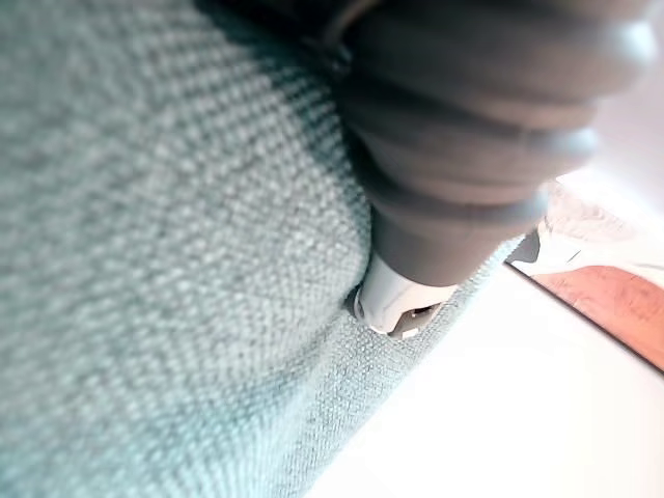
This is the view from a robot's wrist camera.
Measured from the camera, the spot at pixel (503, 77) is 5.0 cm away.
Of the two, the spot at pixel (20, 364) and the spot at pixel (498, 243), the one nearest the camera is the spot at pixel (20, 364).
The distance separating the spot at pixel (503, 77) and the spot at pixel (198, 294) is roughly 6.5 cm.
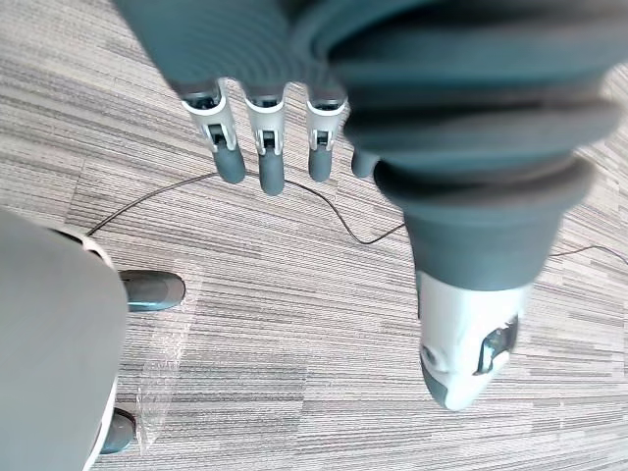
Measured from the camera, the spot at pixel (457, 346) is 8.6 cm away.
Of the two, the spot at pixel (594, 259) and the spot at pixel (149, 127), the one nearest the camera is the spot at pixel (149, 127).
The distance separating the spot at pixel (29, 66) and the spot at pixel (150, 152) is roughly 20.9 cm.
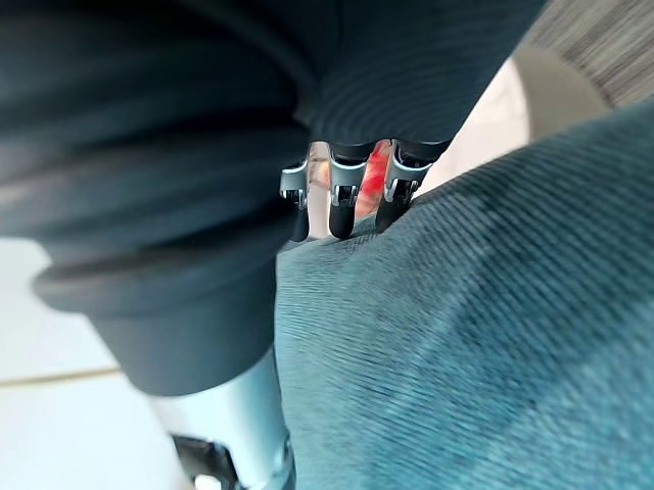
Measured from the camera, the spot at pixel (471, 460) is 8.3 cm away.
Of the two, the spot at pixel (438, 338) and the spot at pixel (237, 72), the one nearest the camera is the spot at pixel (237, 72).
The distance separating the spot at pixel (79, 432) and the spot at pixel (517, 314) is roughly 90.0 cm.
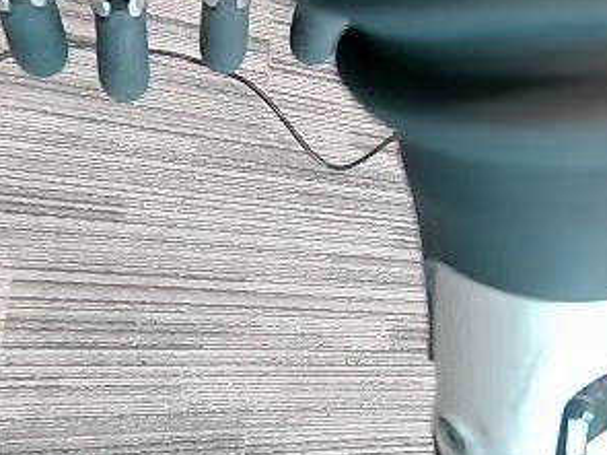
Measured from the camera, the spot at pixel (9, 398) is 54.2 cm away.
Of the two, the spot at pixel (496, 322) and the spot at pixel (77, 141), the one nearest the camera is the spot at pixel (496, 322).
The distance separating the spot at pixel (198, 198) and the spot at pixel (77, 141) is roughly 13.6 cm.
